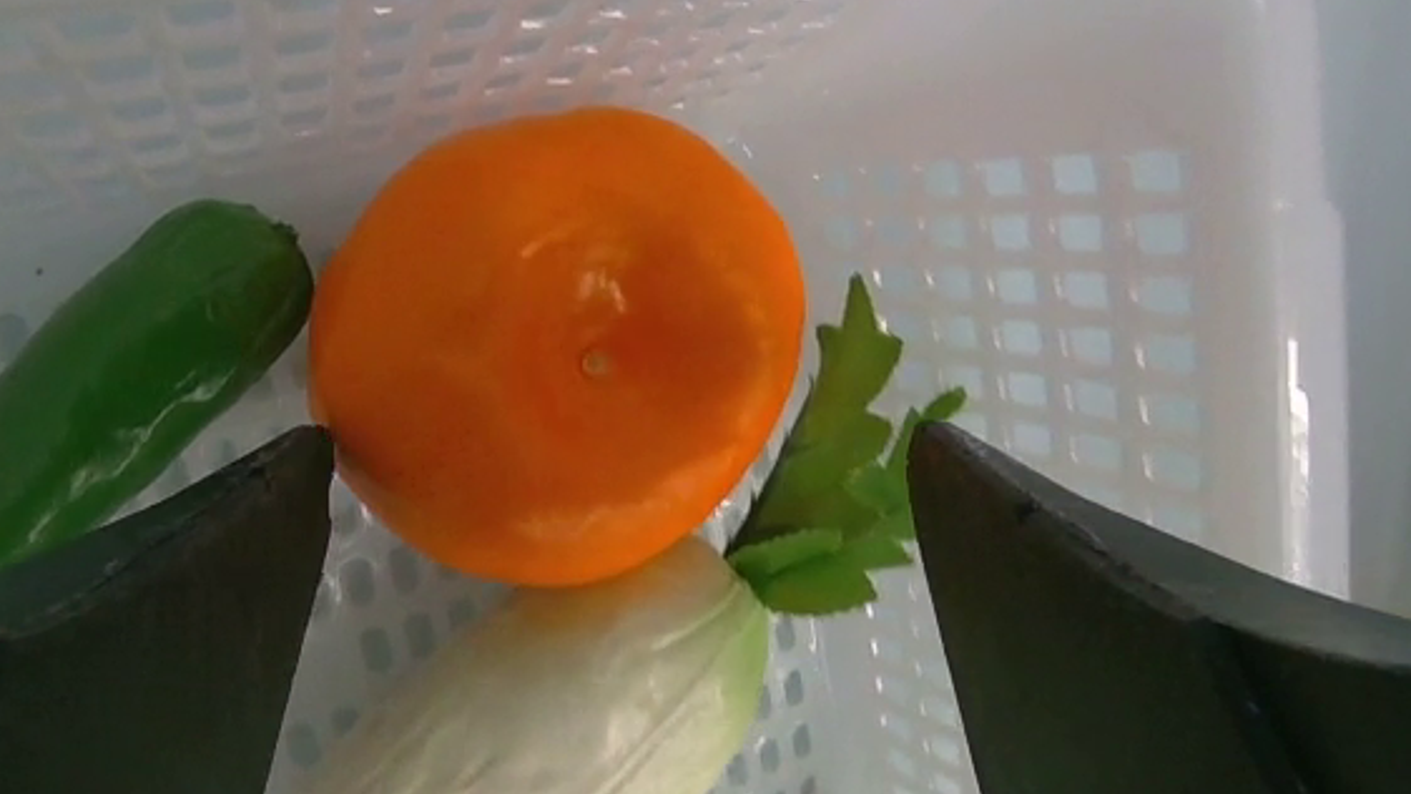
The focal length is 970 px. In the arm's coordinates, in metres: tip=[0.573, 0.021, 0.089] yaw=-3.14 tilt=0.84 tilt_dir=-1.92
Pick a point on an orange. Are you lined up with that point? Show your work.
Orange: pixel (561, 335)
Where the gripper would land if lowered vertically: (619, 442)
Gap right in the image ≈ -0.009 m
Gap up in the image ≈ 0.017 m
Image right, in the arm's axes = (cos(yaw), sin(yaw)) = (cos(-3.14), sin(-3.14)) = (-1.000, -0.002)
Image up, in the arm's axes = (-sin(yaw), cos(yaw)) = (0.002, -1.000)
Move = gap right · image right + gap up · image up = -0.009 · (-1.000, -0.002) + 0.017 · (0.002, -1.000) = (0.009, -0.017) m
New position = tip + move = (0.573, 0.021) + (0.009, -0.017) = (0.582, 0.004) m
Distance to move = √(0.009² + (-0.017)²) = 0.019 m
Lined up (within 0.02 m)? 0.019 < 0.02, so yes
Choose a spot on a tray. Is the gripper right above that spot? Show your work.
Tray: pixel (1075, 21)
Where the gripper would land if lowered vertically: (619, 442)
Gap right in the image ≈ 0.066 m
Gap up in the image ≈ 0.063 m
Image right, in the arm's axes = (cos(yaw), sin(yaw)) = (cos(-3.14), sin(-3.14)) = (-1.000, -0.002)
Image up, in the arm's axes = (-sin(yaw), cos(yaw)) = (0.002, -1.000)
Move = gap right · image right + gap up · image up = 0.066 · (-1.000, -0.002) + 0.063 · (0.002, -1.000) = (-0.066, -0.063) m
New position = tip + move = (0.573, 0.021) + (-0.066, -0.063) = (0.507, -0.042) m
Distance to move = √((-0.066)² + (-0.063)²) = 0.091 m
Lined up (within 0.02 m)? 0.091 ≥ 0.02, so no
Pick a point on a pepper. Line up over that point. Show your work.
Pepper: pixel (71, 383)
Where the gripper would land if lowered vertically: (619, 442)
Gap right in the image ≈ -0.077 m
Gap up in the image ≈ 0.011 m
Image right, in the arm's axes = (cos(yaw), sin(yaw)) = (cos(-3.14), sin(-3.14)) = (-1.000, -0.002)
Image up, in the arm's axes = (-sin(yaw), cos(yaw)) = (0.002, -1.000)
Move = gap right · image right + gap up · image up = -0.077 · (-1.000, -0.002) + 0.011 · (0.002, -1.000) = (0.077, -0.011) m
New position = tip + move = (0.573, 0.021) + (0.077, -0.011) = (0.650, 0.010) m
Distance to move = √(0.077² + (-0.011)²) = 0.078 m
Lined up to begin with (within 0.02 m)? 0.078 ≥ 0.02, so no
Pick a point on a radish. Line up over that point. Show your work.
Radish: pixel (520, 747)
Where the gripper would land if lowered vertically: (619, 442)
Gap right in the image ≈ -0.013 m
Gap up in the image ≈ -0.054 m
Image right, in the arm's axes = (cos(yaw), sin(yaw)) = (cos(-3.14), sin(-3.14)) = (-1.000, -0.002)
Image up, in the arm's axes = (-sin(yaw), cos(yaw)) = (0.002, -1.000)
Move = gap right · image right + gap up · image up = -0.013 · (-1.000, -0.002) + (-0.054) · (0.002, -1.000) = (0.013, 0.054) m
New position = tip + move = (0.573, 0.021) + (0.013, 0.054) = (0.586, 0.075) m
Distance to move = √(0.013² + 0.054²) = 0.056 m
Lined up to begin with (within 0.02 m)? 0.056 ≥ 0.02, so no
